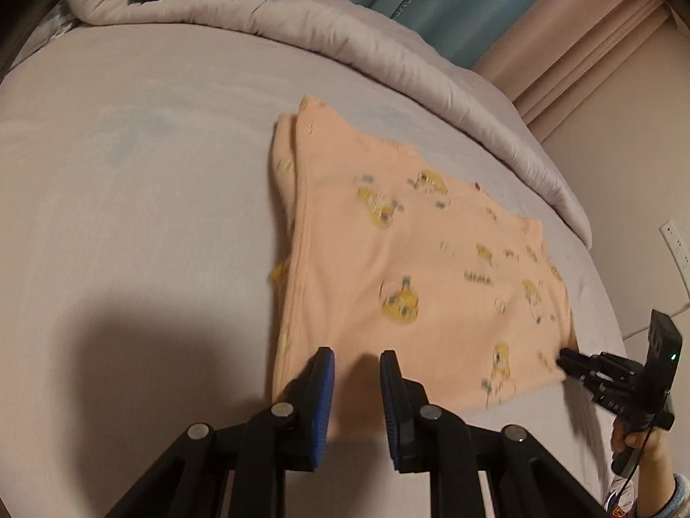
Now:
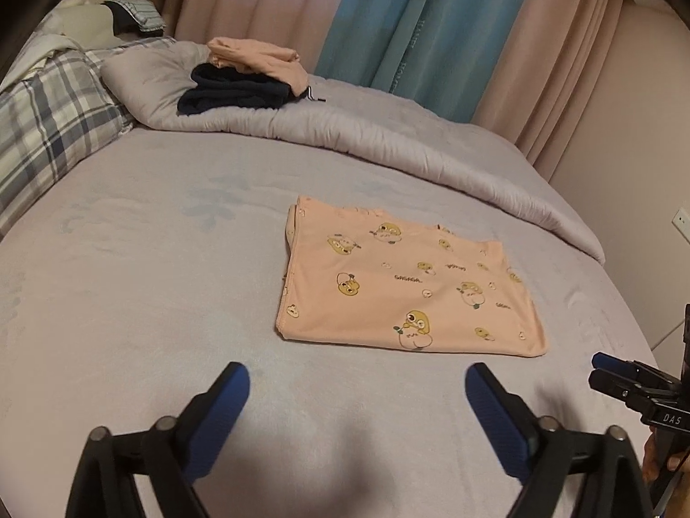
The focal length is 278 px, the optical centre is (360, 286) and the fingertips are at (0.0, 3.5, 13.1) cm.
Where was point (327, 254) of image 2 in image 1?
[362, 231]
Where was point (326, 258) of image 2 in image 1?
[361, 242]
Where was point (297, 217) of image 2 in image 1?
[300, 138]
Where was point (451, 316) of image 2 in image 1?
[522, 342]
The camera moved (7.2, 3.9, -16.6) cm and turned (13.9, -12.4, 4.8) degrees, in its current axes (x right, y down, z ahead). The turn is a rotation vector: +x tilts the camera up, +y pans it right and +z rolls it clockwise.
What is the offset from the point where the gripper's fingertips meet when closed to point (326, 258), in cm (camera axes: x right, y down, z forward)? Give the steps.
In image 1: (361, 242)
Lens distortion: small
With the camera's turn undone = (361, 242) rotated by (-13.9, 12.4, -4.8) degrees = (421, 307)
Disparity in x = 421 − 326 = 95 px
Pixels from centre = 421 − 360 = 61 px
Depth = (focal length × move right − pixels from centre × move ahead) / disparity = (278 × 7.2 − 61 × (-16.6)) / 95 = (2001.6 − (-1012.6)) / 95 = 3014.2 / 95 = 31.7 cm
Right of the camera = (x − centre x) × depth / focal length = (326 − 360) × 31.7 / 278 = -3.9 cm
Down from the camera = (y − centre y) × depth / focal length = (258 − 286) × 31.7 / 278 = -3.2 cm
From the fingertips = (right, down, depth) − fingertips = (-3.9, -3.2, 31.7) − (0.0, 3.5, 13.1) = (-3.9, -6.7, 18.6) cm
Between the fingers? no
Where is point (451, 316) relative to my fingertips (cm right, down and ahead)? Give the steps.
In image 1: (522, 342)
Lens distortion: too large to triangulate
Depth ≈ 31.8 cm
Right of the camera ≈ 10.9 cm
Down from the camera ≈ 3.7 cm
From the fingertips = (right, down, depth) − fingertips = (10.9, 3.7, 31.8) − (0.0, 3.5, 13.1) = (10.9, 0.2, 18.7) cm
Between the fingers? no
